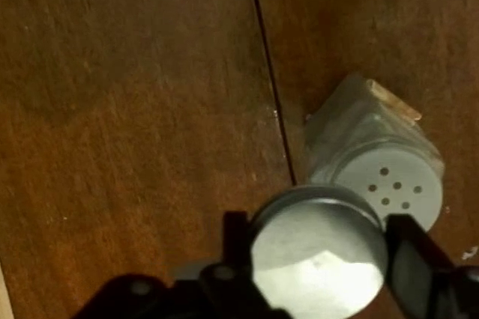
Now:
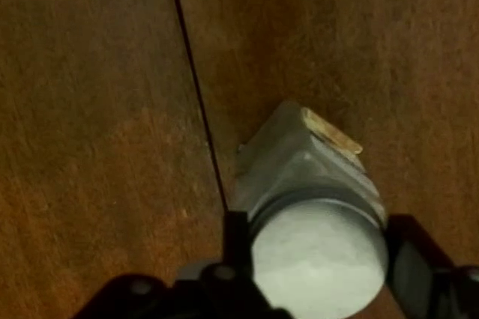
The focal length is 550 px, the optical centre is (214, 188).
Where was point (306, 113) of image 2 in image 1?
[371, 84]
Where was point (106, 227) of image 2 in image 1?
[184, 189]
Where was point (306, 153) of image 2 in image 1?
[376, 117]
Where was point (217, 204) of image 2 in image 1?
[283, 169]
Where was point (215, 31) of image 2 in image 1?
[287, 12]
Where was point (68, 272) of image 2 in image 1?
[149, 230]
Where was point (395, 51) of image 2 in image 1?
[452, 27]
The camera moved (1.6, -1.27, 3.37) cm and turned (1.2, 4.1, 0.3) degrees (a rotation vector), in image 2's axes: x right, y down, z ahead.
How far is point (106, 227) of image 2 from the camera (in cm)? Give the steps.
In image 1: (184, 189)
Lens distortion: small
Corrected for the turn = (184, 189) rotated by (-1.2, -4.1, -0.3) degrees = (144, 201)
Shift in x = 144 - 106 = 38 px
Pixels from centre = 144 - 214 = -70 px
Depth = (focal length · move right - pixels from centre · move ahead) / shift = (550 · 1.6 - (-70) · 3.37) / 38 = (880 - (-235.9)) / 38 = 1115.9 / 38 = 29.4 cm
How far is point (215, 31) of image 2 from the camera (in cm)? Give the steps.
In image 1: (287, 12)
Lens distortion: small
Corrected for the turn = (287, 12) rotated by (-1.2, -4.1, -0.3) degrees = (246, 25)
Shift in x = 246 - 215 = 31 px
Pixels from centre = 246 - 214 = 32 px
Depth = (focal length · move right - pixels from centre · move ahead) / shift = (550 · 1.6 - 32 · 3.37) / 31 = (880 - 107.84) / 31 = 772.16 / 31 = 24.9 cm
